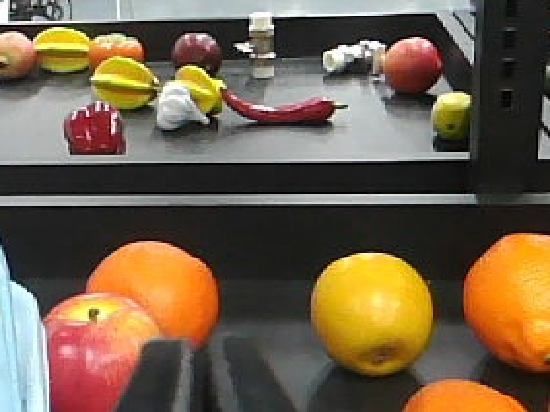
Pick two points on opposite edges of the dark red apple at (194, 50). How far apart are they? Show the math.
Physical span ≈ 7.6 cm
Edge pixels: (173, 46), (222, 56)
Span in pixels = √((222 - 173)² + (56 - 46)²) = 50 px
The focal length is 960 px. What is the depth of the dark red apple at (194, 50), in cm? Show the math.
Distance = focal length · physical span / span in pixels = 960 · 7.6 / 50 = 145.9 cm
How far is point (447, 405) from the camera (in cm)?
51.9
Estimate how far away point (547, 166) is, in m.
0.878
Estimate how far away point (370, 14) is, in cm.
152.6
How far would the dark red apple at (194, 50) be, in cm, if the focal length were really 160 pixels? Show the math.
Distance = focal length · physical span / span in pixels = 160 · 7.6 / 50 = 24.3 cm
